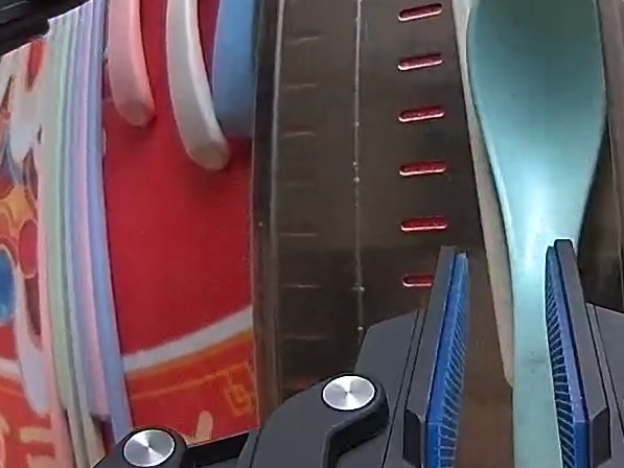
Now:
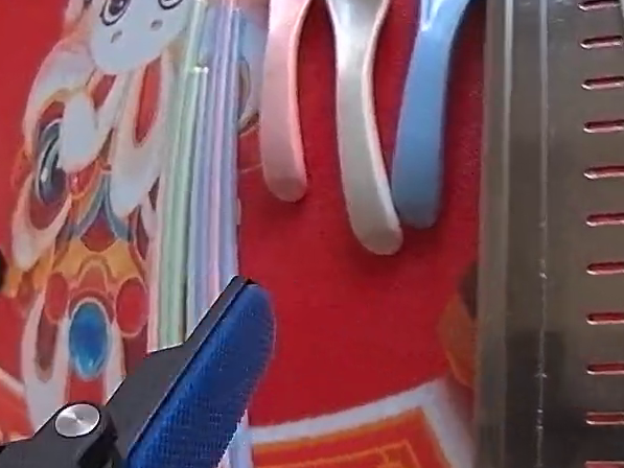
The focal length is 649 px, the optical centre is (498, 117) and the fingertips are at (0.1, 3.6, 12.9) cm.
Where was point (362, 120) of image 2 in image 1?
[186, 36]
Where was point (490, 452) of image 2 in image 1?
[266, 371]
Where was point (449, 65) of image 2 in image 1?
out of view
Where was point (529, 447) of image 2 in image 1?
[341, 367]
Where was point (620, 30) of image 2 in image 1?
out of view
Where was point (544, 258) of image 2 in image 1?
[356, 161]
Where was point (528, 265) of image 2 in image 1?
[328, 169]
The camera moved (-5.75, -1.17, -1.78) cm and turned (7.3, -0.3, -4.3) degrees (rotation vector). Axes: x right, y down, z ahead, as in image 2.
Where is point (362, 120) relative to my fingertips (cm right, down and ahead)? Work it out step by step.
In image 1: (186, 36)
Lens distortion: too large to triangulate
Estimated depth ~ 22.3 cm
Right of the camera = (x - centre x) * depth / focal length = (362 - 498) * 22.3 / 649 = -4.7 cm
Down from the camera = (y - centre y) * depth / focal length = (120 - 117) * 22.3 / 649 = 0.1 cm
Offset = (right, down, depth) - fingertips = (-4.7, 0.1, 22.3) - (0.1, 3.6, 12.9) = (-4.8, -3.5, 9.4) cm
Between the fingers? no
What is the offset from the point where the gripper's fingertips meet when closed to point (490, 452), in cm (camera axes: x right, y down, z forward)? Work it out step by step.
In image 1: (266, 371)
Lens distortion: too large to triangulate
Estimated depth ~ 15.2 cm
Right of the camera ~ -0.2 cm
Down from the camera ~ 8.7 cm
Offset = (right, down, depth) - fingertips = (-0.2, 8.7, 15.2) - (0.1, 3.6, 12.9) = (-0.3, 5.1, 2.3) cm
Between the fingers? no
